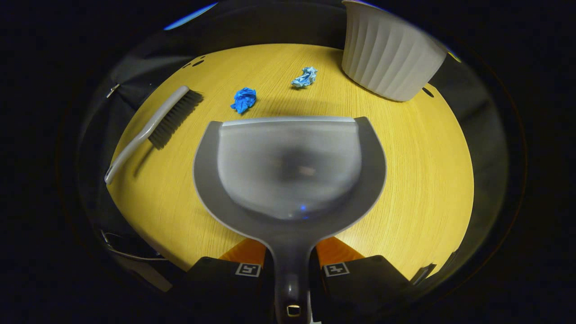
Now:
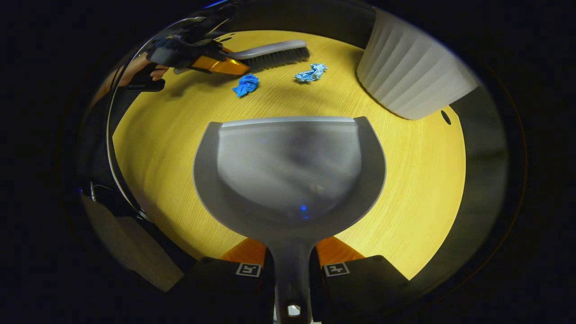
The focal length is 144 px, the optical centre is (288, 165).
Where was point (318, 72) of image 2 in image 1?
[313, 74]
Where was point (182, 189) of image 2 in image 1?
[205, 228]
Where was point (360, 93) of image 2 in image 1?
[354, 88]
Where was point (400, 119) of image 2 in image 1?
[395, 103]
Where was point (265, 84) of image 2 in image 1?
[264, 96]
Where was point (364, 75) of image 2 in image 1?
[353, 71]
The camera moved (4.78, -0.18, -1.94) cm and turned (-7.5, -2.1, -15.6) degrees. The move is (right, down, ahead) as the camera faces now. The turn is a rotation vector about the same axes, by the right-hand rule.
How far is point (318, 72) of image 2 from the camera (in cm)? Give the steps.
Match in image 1: (313, 74)
Lens distortion: too large to triangulate
Depth ≈ 19.6 cm
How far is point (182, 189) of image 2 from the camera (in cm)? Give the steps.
Match in image 1: (205, 228)
Lens distortion: too large to triangulate
Depth ≈ 18.8 cm
